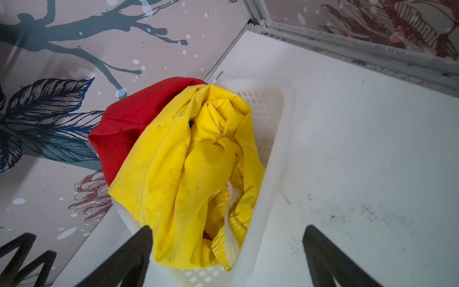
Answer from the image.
> Report the depth value at the basket at (268, 95). (in millimeters) Leave out the unit.
225
> wrist cam says up or down from the tool axis for the basket at (268, 95)?
up
> Along the gripper's forward direction, how far do the fingertips have left to the yellow fabric at (180, 163)? (in millimeters) Leave out the unit.
130
> How should I move, left or right, to get my gripper in line with the basket at (268, 95)?
right
> To center the gripper on the yellow fabric at (180, 163), go left or right?
left
